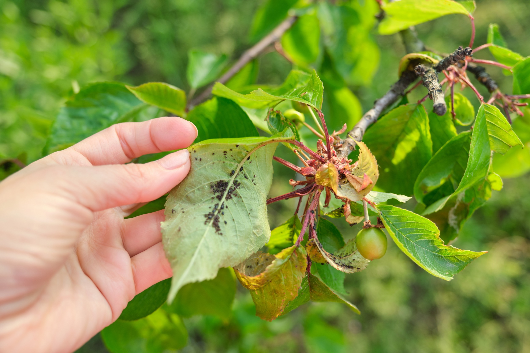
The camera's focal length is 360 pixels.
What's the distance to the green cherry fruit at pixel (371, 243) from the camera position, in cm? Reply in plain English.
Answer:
From the lens, the green cherry fruit at pixel (371, 243) is about 16.2 cm away.
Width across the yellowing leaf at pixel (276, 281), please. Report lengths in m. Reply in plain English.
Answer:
The width across the yellowing leaf at pixel (276, 281) works out to 0.028 m.
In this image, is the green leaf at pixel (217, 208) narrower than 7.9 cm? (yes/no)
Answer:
Yes.
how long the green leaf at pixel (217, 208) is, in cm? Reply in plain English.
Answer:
The object referred to as the green leaf at pixel (217, 208) is roughly 8.1 cm long.
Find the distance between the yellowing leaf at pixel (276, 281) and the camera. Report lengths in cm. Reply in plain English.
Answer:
From the lens, the yellowing leaf at pixel (276, 281) is about 15.8 cm away.
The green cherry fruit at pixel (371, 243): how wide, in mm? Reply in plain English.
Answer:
The width of the green cherry fruit at pixel (371, 243) is 14 mm.
